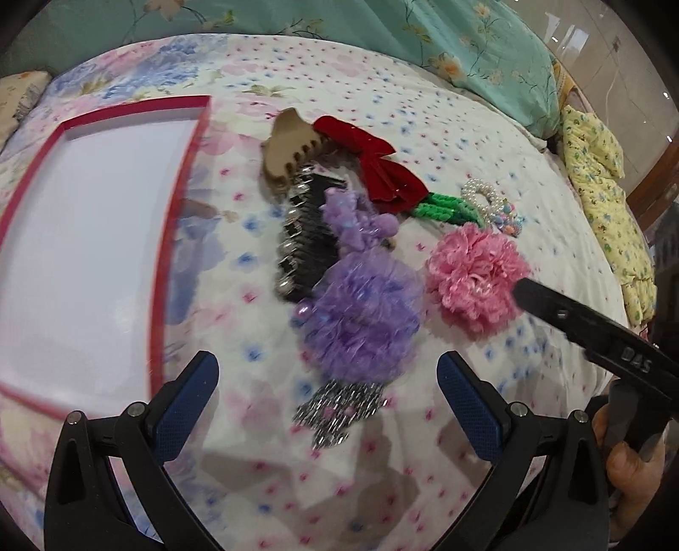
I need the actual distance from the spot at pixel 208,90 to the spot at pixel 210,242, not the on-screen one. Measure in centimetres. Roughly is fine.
It comes to 24 centimetres.

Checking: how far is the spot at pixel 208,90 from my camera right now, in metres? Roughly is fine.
0.25 metres.

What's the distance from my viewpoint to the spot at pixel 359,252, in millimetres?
The camera is 154 millimetres from the spot at pixel 359,252.

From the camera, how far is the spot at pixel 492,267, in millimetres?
About 167 millimetres from the camera.

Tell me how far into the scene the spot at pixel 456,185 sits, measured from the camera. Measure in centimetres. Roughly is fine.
It's 26 centimetres away.

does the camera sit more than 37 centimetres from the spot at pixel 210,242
no

